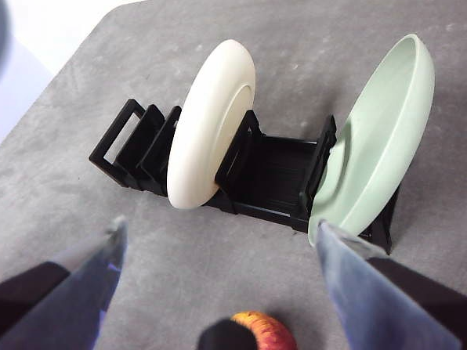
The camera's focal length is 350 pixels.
> Which direction along the image's vertical axis must the gripper shift to point at the apple at <268, 328>?
down
> If the hand keeps moving straight where it points, how far until the fingertips are level with the apple at <268, 328>? [cm] Leave out the unit.
11.2
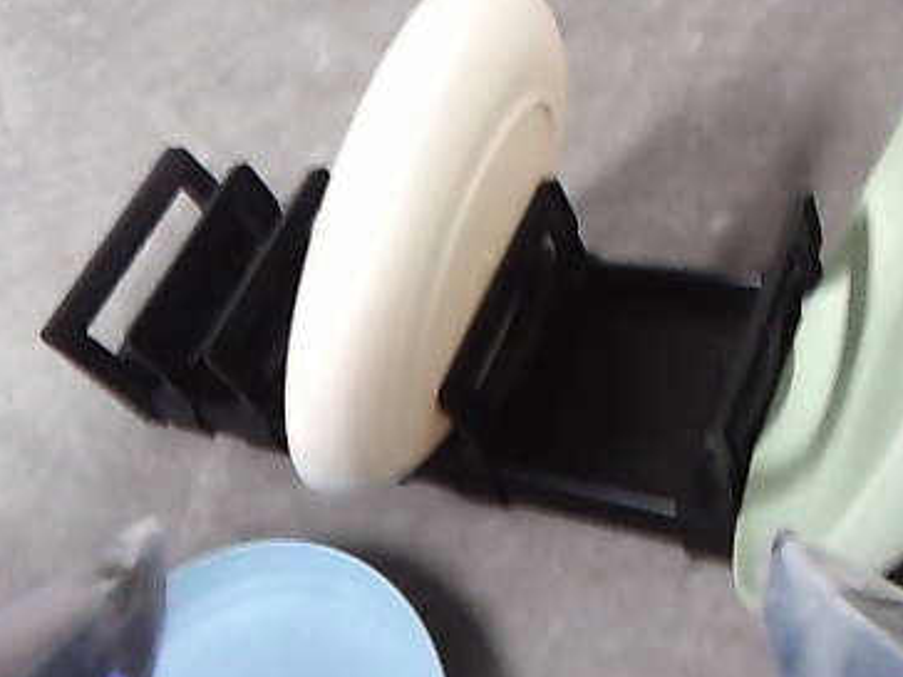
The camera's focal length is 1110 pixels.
> If the hand keeps moving straight where it points, how far until the fingertips are level with the rack at <621, 375>? [cm] Leave out the unit.
30.6
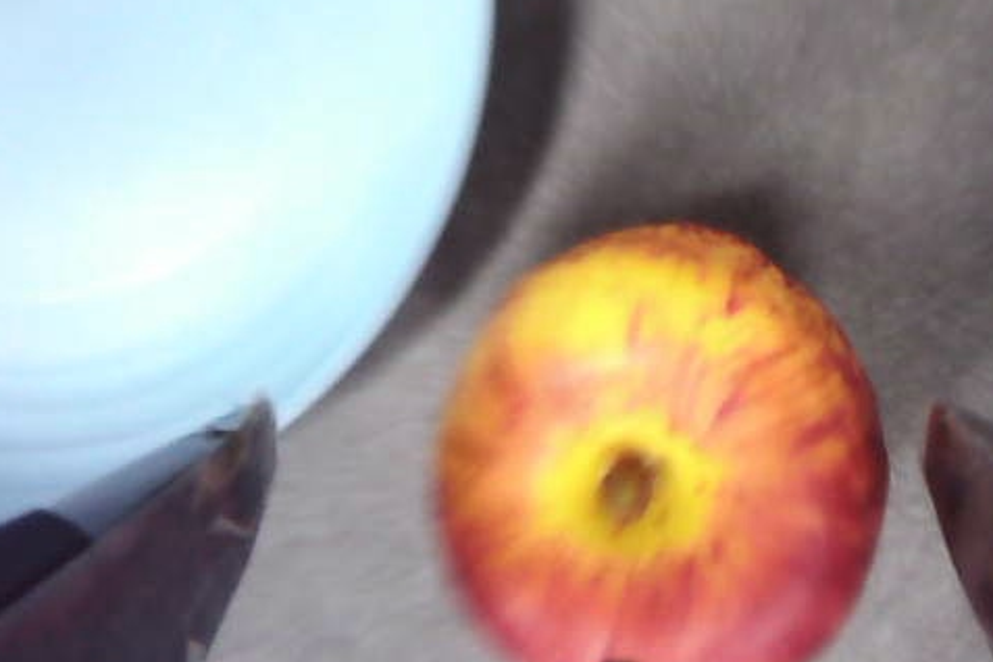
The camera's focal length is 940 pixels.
> If the hand keeps moving straight where it points, how far until the fingertips are level with the blue plate at <155, 103>? [cm] Leave out the unit.
7.3
